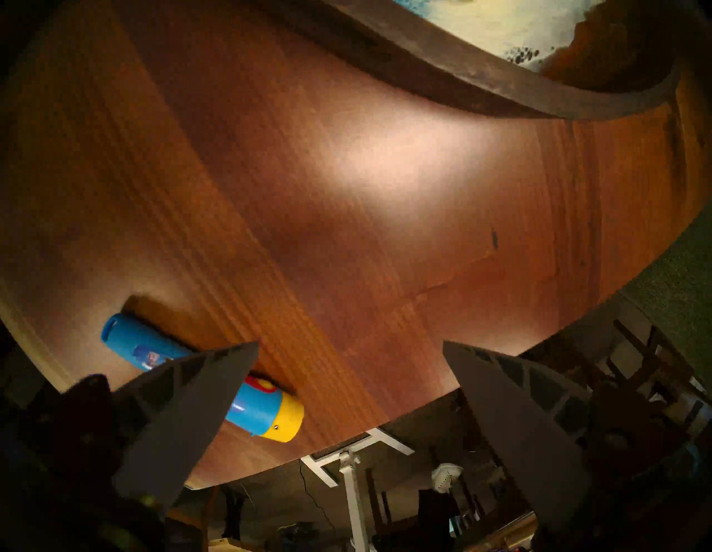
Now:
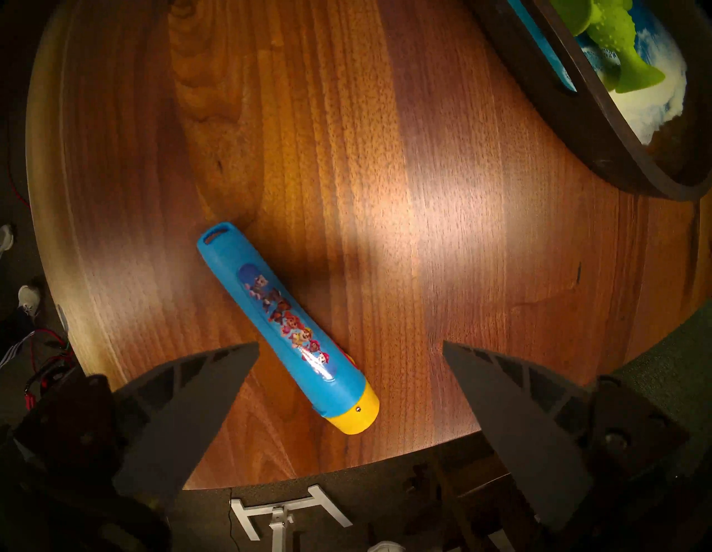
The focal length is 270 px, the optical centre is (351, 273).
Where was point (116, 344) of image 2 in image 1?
hidden
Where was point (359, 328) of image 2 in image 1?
[267, 355]
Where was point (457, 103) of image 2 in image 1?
[260, 118]
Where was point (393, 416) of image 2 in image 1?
[339, 410]
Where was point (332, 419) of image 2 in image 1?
[263, 435]
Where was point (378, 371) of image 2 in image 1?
[303, 381]
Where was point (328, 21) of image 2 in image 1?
[105, 103]
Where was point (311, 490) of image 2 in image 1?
[367, 430]
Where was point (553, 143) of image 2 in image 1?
[407, 105]
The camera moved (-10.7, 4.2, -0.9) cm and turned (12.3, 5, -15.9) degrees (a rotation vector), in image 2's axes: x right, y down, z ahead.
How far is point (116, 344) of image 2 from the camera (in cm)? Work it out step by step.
Match in image 1: hidden, so can't triangulate
Estimated depth ≈ 16.9 cm
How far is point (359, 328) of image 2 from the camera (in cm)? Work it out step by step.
Match in image 1: (267, 355)
Lens distortion: small
Without the rotation = (267, 355) rotated by (-12.3, -5, 15.9) degrees = (201, 393)
Parallax in x = 201 - 359 = -158 px
Pixels from centre = 201 - 351 = -150 px
Depth = (focal length × move right - pixels from centre × move ahead) / parallax = (270 × (-10.7) - (-150) × (-0.9)) / (-158) = (-2889 - 135) / (-158) = -3024 / (-158) = 19.1 cm
